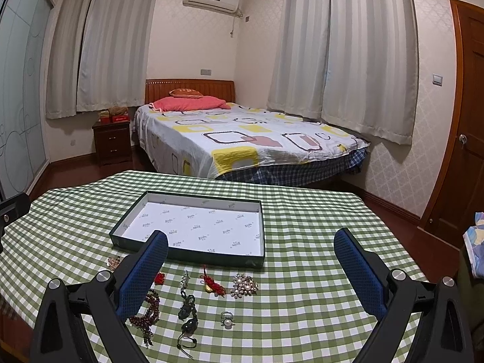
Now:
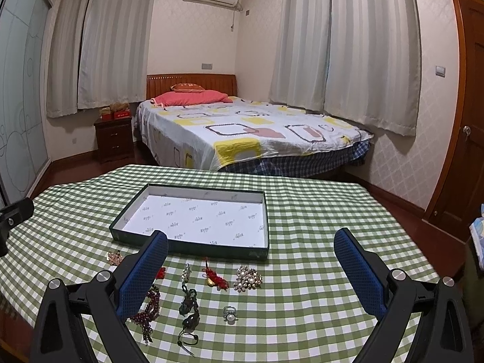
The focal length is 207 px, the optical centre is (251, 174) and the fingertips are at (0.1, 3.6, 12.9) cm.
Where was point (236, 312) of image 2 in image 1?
[232, 317]
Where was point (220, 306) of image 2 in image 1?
[217, 311]
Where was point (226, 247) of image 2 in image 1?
[223, 255]
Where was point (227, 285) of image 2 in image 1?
[224, 291]
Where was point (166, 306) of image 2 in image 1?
[166, 311]
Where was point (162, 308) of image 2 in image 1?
[162, 313]
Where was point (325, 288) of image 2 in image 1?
[318, 295]
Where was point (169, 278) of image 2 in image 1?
[168, 284]
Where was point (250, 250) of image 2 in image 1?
[246, 258]
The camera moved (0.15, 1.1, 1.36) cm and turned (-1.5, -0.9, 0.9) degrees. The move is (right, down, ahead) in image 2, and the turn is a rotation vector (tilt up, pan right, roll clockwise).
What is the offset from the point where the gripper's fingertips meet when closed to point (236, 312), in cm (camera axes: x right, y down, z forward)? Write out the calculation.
In image 1: (232, 317)
Lens distortion: too large to triangulate
Depth ≈ 25.9 cm
Right of the camera ≈ -2.2 cm
Down from the camera ≈ 20.7 cm
From the fingertips = (right, down, depth) - fingertips = (-2.2, 20.7, 25.9) - (0.1, 3.6, 12.9) = (-2.3, 17.1, 13.0) cm
Would closing now pinch that exact spot? no
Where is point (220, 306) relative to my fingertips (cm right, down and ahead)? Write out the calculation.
In image 1: (217, 311)
Lens distortion: too large to triangulate
Depth ≈ 26.8 cm
Right of the camera ≈ -4.8 cm
Down from the camera ≈ 20.1 cm
From the fingertips = (right, down, depth) - fingertips = (-4.8, 20.1, 26.8) - (0.1, 3.6, 12.9) = (-4.9, 16.5, 13.9) cm
Would closing now pinch that exact spot? no
